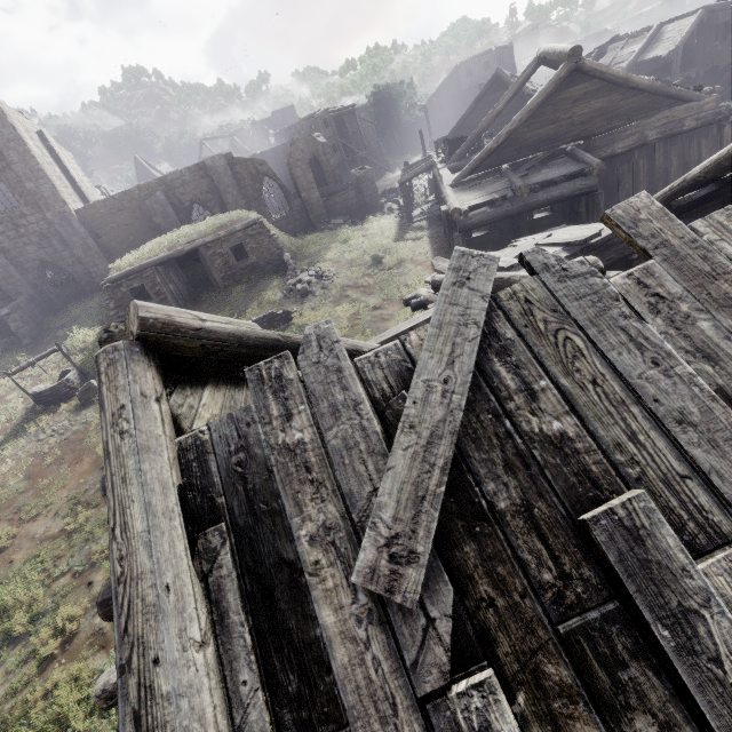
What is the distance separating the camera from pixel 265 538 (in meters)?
2.37

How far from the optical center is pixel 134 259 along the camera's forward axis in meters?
18.9

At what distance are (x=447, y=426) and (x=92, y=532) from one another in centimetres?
1246

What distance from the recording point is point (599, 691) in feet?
6.02

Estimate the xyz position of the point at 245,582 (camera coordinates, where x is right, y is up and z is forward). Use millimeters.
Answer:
(-751, -1350, 2279)

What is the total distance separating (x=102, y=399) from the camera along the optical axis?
8.71 ft

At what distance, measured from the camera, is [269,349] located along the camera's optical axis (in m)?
3.67

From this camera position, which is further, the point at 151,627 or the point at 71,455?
the point at 71,455

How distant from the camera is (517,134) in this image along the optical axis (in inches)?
521

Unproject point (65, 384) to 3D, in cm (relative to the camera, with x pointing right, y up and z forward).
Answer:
(-1327, -83, 1617)

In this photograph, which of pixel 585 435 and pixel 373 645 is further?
pixel 585 435

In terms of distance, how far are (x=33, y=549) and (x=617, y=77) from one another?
75.0ft

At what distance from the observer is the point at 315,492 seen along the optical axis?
2416mm

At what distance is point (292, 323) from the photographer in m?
16.5

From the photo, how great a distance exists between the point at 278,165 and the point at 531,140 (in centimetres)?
3740

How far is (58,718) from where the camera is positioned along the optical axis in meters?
6.91

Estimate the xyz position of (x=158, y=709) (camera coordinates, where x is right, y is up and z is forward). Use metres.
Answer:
(-1.06, -1.75, 1.86)

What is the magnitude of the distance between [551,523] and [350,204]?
30606 millimetres

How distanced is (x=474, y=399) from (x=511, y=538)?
2.86 feet

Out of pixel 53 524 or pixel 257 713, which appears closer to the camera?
pixel 257 713

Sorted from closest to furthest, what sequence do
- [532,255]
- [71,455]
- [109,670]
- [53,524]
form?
1. [532,255]
2. [109,670]
3. [53,524]
4. [71,455]

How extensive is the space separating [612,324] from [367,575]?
2.31 m

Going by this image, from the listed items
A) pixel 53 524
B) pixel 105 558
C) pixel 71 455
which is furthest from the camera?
pixel 71 455
